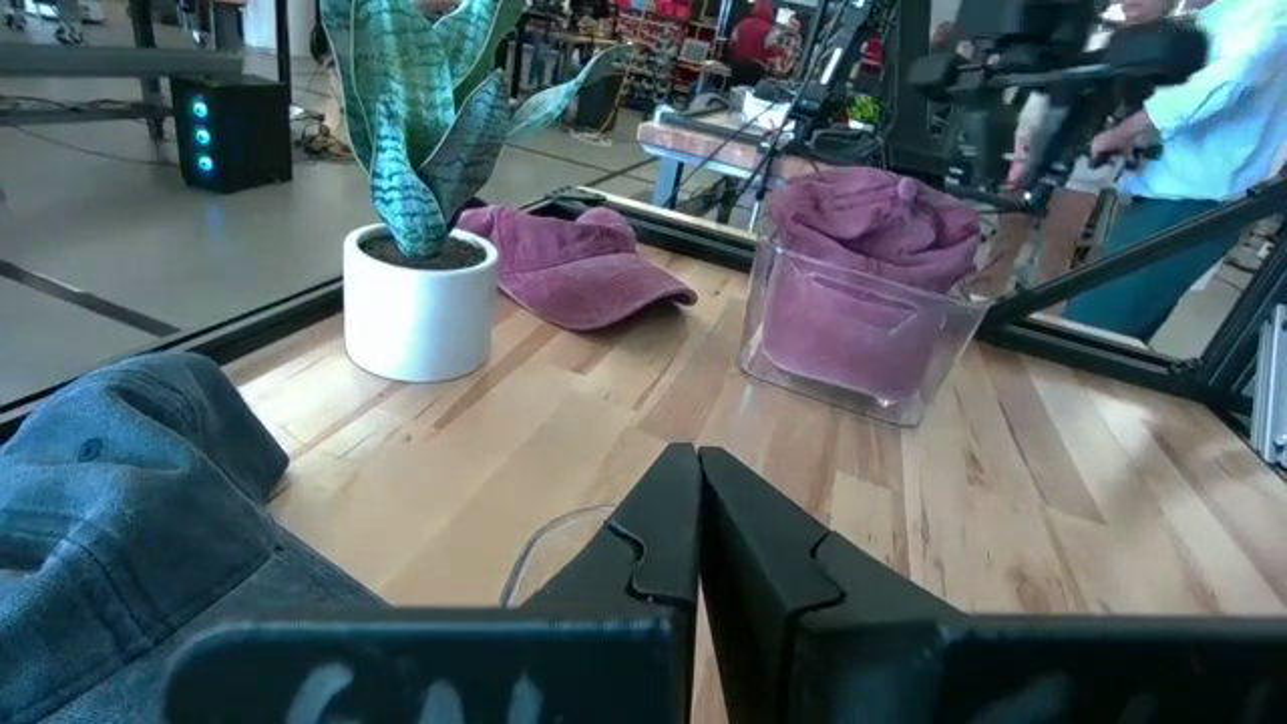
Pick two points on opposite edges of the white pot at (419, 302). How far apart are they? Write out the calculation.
Real size ≈ 9.4 cm
Edges: (343, 300), (495, 307)
Size in pixels = √((495 - 343)² + (307 - 300)²) = 152 px
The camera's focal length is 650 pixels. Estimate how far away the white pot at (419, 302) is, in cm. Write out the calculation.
Distance from the camera = focal length · real size / size in pixels = 650 · 9.4 / 152 = 40.2 cm
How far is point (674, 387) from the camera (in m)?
0.483
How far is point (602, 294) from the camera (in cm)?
53.9
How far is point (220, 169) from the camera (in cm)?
313.7
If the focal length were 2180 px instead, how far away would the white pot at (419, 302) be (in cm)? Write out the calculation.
Distance from the camera = focal length · real size / size in pixels = 2180 · 9.4 / 152 = 134.8 cm
